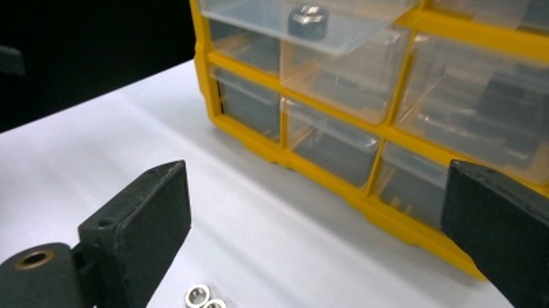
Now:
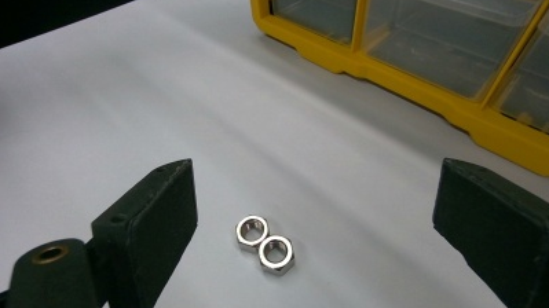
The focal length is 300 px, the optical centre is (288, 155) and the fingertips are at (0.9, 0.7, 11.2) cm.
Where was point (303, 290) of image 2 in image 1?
out of view
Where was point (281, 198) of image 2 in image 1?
[221, 268]
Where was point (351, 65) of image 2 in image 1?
[281, 159]
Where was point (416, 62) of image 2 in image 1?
[322, 161]
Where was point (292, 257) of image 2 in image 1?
out of view
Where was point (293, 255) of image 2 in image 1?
out of view
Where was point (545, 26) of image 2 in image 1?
[384, 155]
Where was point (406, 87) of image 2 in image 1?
[318, 177]
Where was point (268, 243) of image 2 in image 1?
[208, 306]
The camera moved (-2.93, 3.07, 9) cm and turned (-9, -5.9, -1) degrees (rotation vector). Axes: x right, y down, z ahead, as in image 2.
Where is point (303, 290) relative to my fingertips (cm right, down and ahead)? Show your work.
Match in image 1: out of view, so can't triangulate
Depth ≈ 17.2 cm
Right of the camera = (x - centre x) · depth / focal length = (303 - 288) · 17.2 / 300 = 0.9 cm
Down from the camera = (y - centre y) · depth / focal length = (290 - 155) · 17.2 / 300 = 7.7 cm
From the fingertips = (right, down, depth) - fingertips = (0.9, 7.7, 17.2) - (0.9, 0.7, 11.2) = (0.0, 7.0, 6.0) cm
Would the fingertips close on that exact spot? no
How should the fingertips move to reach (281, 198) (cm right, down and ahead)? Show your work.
Match in image 1: (221, 268)
Lens distortion: small
Corrected for the turn = (221, 268) rotated by (9, 5.9, 1) degrees = (254, 214)
Shift in x = 254 - 281 = -27 px
Pixels from centre = 254 - 288 = -34 px
Depth = (focal length · move right - pixels from centre · move ahead) / shift = (300 · (-2.93) - (-34) · 9) / (-27) = (-879 - (-306)) / (-27) = -573 / (-27) = 21.2 cm
Right of the camera = (x - centre x) · depth / focal length = (281 - 288) · 21.2 / 300 = -0.5 cm
Down from the camera = (y - centre y) · depth / focal length = (198 - 155) · 21.2 / 300 = 3.0 cm
From the fingertips = (right, down, depth) - fingertips = (-0.5, 3.0, 21.2) - (0.9, 0.7, 11.2) = (-1.4, 2.3, 10.0) cm
Would the fingertips close on that exact spot? no
